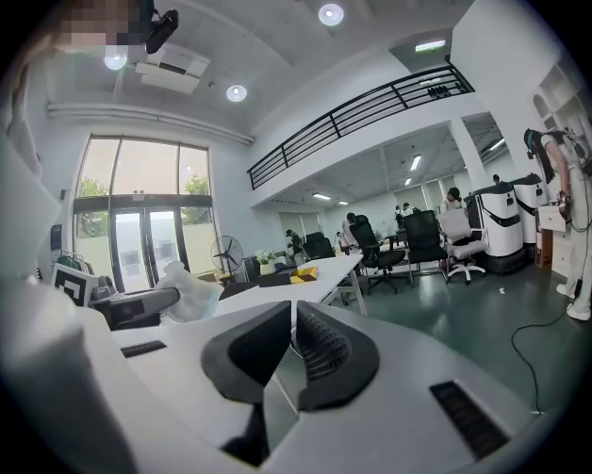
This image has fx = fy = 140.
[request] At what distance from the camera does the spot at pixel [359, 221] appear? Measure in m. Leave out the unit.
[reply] 2.10
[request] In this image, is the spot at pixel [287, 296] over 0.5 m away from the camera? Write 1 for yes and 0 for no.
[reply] 1
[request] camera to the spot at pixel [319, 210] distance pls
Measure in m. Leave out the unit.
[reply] 6.93
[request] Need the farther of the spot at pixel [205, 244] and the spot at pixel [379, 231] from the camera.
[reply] spot at pixel [379, 231]
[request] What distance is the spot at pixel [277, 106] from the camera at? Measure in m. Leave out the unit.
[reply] 3.31
